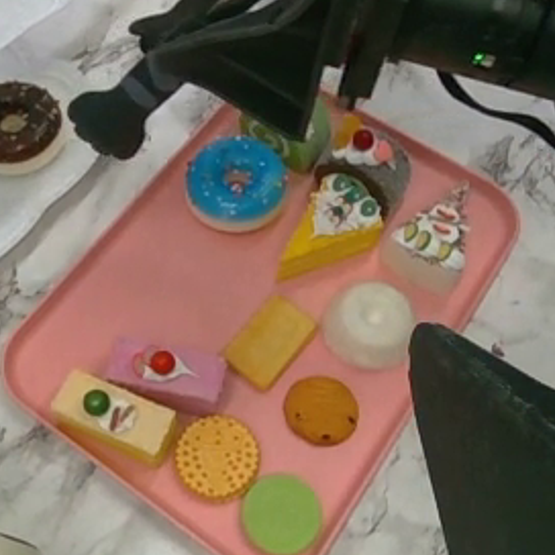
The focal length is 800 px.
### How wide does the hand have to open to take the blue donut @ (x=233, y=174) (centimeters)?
6.5

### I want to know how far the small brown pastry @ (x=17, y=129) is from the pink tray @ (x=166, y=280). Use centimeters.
14.8

